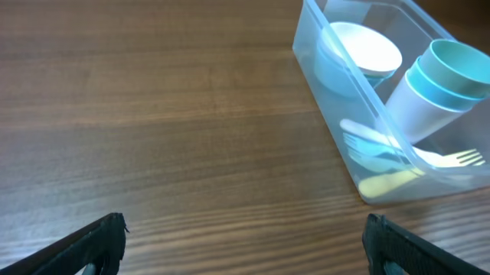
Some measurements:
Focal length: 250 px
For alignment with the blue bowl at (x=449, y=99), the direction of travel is right.
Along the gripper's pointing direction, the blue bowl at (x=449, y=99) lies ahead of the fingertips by 17.1 cm.
